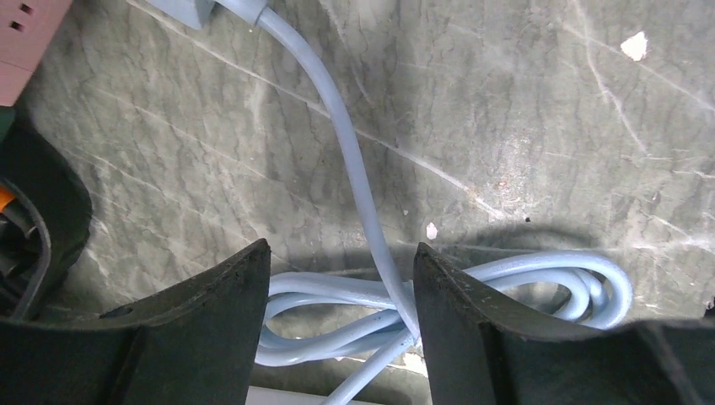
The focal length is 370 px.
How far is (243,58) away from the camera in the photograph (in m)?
0.15

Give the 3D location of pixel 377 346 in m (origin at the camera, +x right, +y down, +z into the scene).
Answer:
(0.010, 0.069, 0.177)

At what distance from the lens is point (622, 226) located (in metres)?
0.16

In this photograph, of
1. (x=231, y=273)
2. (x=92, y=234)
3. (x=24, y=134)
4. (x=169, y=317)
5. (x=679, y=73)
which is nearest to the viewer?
(x=169, y=317)

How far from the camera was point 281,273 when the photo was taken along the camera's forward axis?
0.17 meters

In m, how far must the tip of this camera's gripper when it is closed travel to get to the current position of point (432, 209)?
0.05

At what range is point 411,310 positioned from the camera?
0.16 meters

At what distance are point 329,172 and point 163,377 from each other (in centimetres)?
11.3

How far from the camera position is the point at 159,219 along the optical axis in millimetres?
186

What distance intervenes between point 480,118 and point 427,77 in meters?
0.03

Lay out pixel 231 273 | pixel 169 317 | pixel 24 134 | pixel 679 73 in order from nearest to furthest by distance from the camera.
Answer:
pixel 169 317, pixel 231 273, pixel 679 73, pixel 24 134

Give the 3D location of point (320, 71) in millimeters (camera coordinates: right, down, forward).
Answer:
(-14, -53, 145)

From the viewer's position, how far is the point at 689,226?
157 mm

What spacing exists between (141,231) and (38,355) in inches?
6.40

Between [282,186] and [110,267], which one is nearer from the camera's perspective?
[282,186]

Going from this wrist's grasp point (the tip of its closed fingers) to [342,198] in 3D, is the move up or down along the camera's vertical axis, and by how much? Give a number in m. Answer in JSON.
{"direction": "up", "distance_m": 0.020}

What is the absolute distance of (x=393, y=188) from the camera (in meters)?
0.17

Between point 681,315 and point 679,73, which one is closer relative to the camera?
point 679,73

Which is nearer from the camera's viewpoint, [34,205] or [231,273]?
[231,273]

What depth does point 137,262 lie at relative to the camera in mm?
197

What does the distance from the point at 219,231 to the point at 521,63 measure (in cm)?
15.7

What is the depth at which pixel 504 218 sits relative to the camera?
165 mm

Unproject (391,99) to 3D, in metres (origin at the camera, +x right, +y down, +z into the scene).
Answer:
(0.015, -0.044, 0.152)

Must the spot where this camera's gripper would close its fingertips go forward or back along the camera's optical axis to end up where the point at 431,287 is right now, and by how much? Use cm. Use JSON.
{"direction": "back", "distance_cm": 3.6}

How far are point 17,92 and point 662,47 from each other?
0.789 feet

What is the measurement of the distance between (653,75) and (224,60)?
172 mm

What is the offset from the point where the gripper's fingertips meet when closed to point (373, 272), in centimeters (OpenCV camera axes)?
(1.4, 1.7, 3.4)
